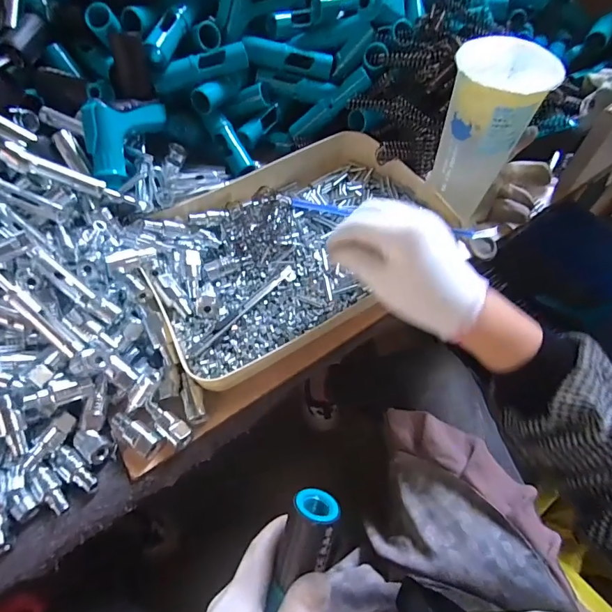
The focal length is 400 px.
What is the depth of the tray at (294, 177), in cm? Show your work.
Opposite edges: (176, 353), (447, 205)
Physical size ≈ 34.8 cm
Size in pixels = √((447 − 176)² + (353 − 205)²) = 309 px
Distance = focal length × physical size / size in pixels = 400 × 34.8 / 309 = 45.0 cm
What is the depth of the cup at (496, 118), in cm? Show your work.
Opposite edges: (533, 41), (434, 191)
Physical size ≈ 17.8 cm
Size in pixels = √((533 − 434)² + (191 − 41)²) = 180 px
Distance = focal length × physical size / size in pixels = 400 × 17.8 / 180 = 39.6 cm
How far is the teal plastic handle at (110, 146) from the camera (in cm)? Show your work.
Opposite edges: (112, 107), (112, 187)
Physical size ≈ 8.9 cm
Size in pixels = 187 − 107 = 80 px
Distance = focal length × physical size / size in pixels = 400 × 8.9 / 80 = 44.5 cm
